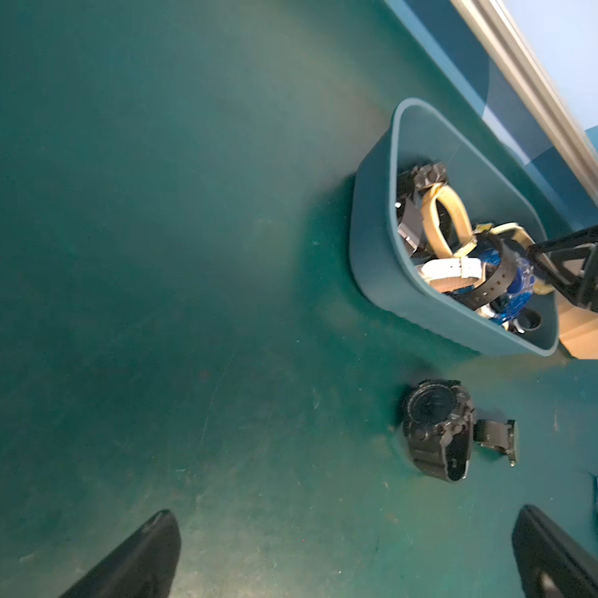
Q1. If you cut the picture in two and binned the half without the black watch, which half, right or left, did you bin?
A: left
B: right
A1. A: left

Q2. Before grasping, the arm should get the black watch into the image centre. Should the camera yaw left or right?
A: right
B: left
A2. A: right

